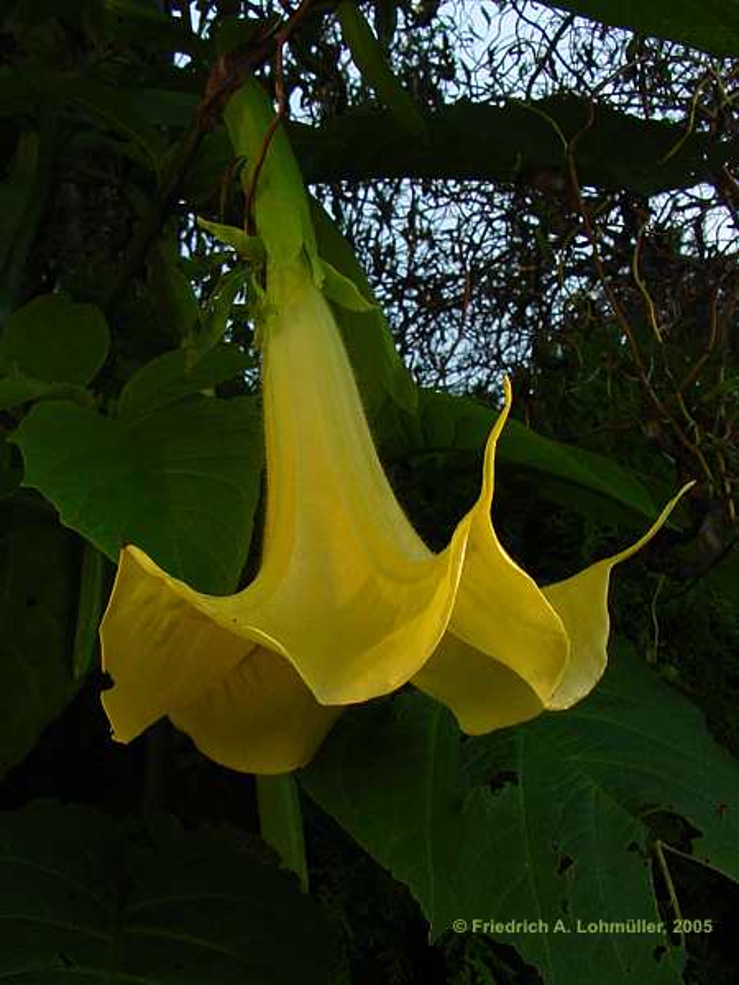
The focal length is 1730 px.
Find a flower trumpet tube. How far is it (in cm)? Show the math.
Pixel: (337, 560)
Opposite edges: (234, 97), (367, 698)
Apparent span = √((367 - 234)² + (698 - 97)²) = 616 px
Actual span ≈ 24.5 cm
Depth = focal length · actual span / apparent span = 1730 · 24.5 / 616 = 68.8 cm
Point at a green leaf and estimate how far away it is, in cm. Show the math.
Pixel: (153, 480)
Opposite edges: (15, 440), (252, 509)
Apparent span = √((252 - 15)² + (509 - 440)²) = 247 px
Actual span ≈ 11.5 cm
Depth = focal length · actual span / apparent span = 1730 · 11.5 / 247 = 80.5 cm
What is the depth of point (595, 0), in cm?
75.9
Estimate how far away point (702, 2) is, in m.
0.75
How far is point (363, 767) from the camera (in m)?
0.87
